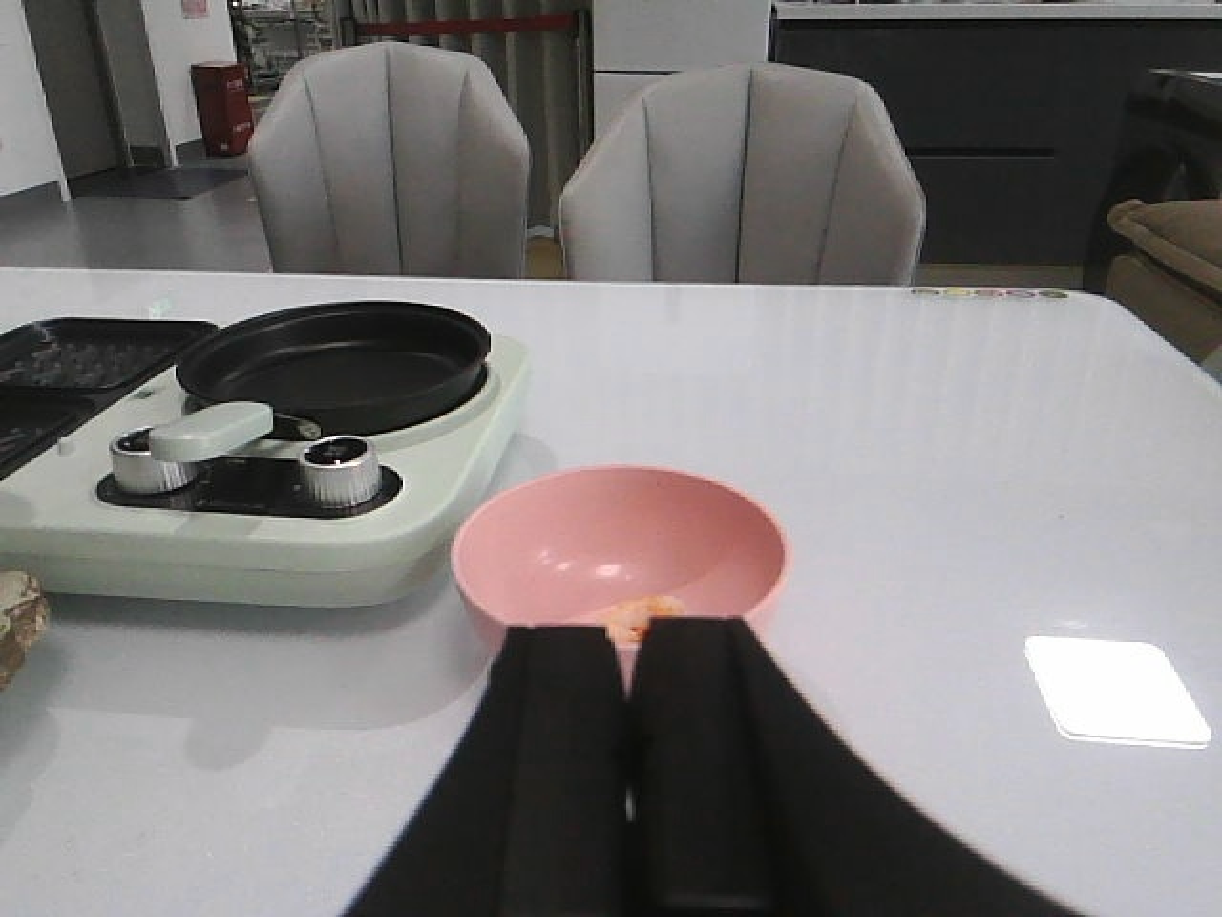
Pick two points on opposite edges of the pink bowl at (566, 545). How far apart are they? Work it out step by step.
Physical size ≈ 13.1 cm
Edge pixels: (453, 561), (785, 541)
Apparent size = sqrt((785 - 453)^2 + (561 - 541)^2) = 333 px
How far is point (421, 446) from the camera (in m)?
0.452
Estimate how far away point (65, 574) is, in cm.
40.0
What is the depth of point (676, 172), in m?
1.308
